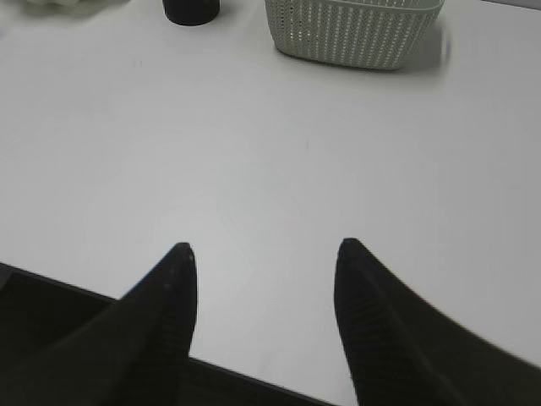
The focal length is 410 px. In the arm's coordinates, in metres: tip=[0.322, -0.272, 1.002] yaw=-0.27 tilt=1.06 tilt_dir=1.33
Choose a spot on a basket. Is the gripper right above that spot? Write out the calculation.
Basket: at (355, 29)
Where the gripper would land: (282, 405)
Error right in the image ≈ 0.096 m
Error up in the image ≈ 0.363 m
Image right, in the arm's axes = (cos(yaw), sin(yaw)) = (cos(-0.27), sin(-0.27)) = (0.964, -0.267)
Image up, in the arm's axes = (-sin(yaw), cos(yaw)) = (0.267, 0.964)
Move = error right * image right + error up * image up = 0.096 * (0.964, -0.267) + 0.363 * (0.267, 0.964) = (0.189, 0.324) m
New position = tip + move = (0.322, -0.272) + (0.189, 0.324) = (0.511, 0.052) m
Distance to move = sqrt(0.189^2 + 0.324^2) = 0.375 m
Lined up (within 0.02 m)? 0.375 >= 0.02, so no
